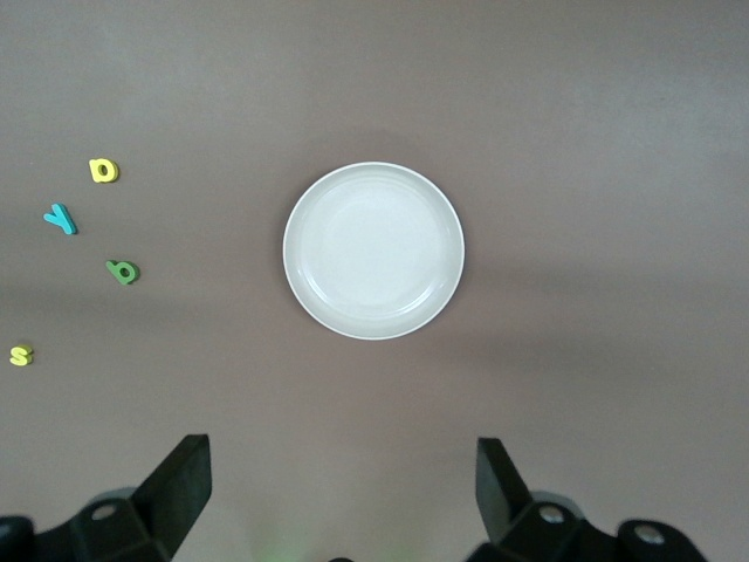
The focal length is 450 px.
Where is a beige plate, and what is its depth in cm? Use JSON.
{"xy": [373, 251], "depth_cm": 51.7}
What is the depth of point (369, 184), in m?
0.493
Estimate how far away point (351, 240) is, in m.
0.513
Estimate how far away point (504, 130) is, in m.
0.484
